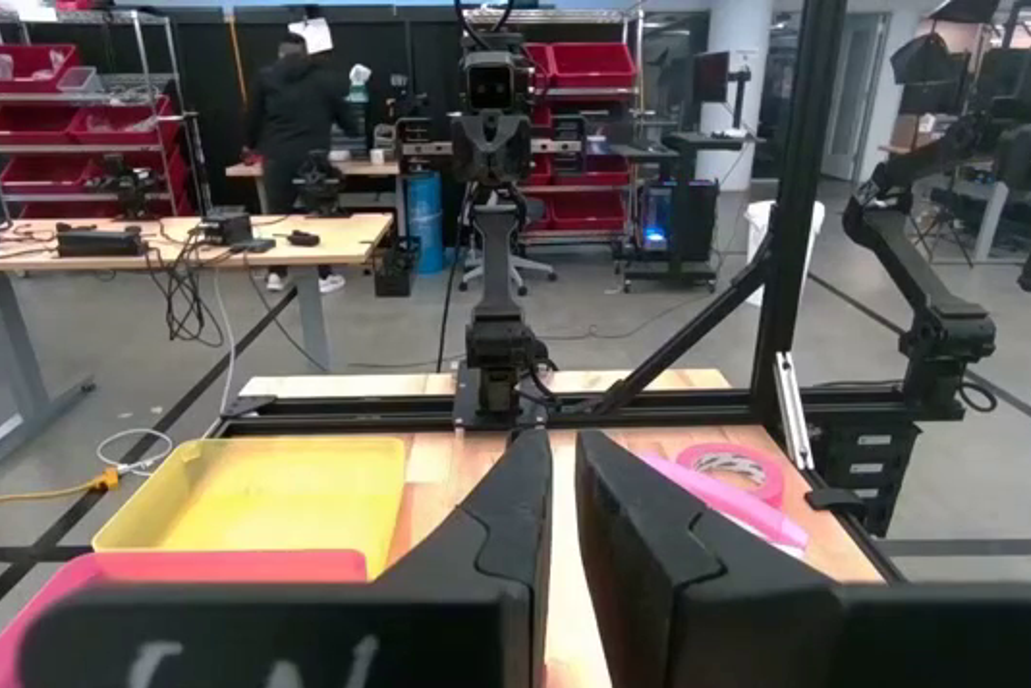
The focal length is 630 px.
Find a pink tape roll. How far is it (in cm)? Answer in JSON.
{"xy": [699, 455], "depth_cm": 76.2}
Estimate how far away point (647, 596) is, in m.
0.069
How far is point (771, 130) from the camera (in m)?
3.857
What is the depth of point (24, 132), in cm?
374.1
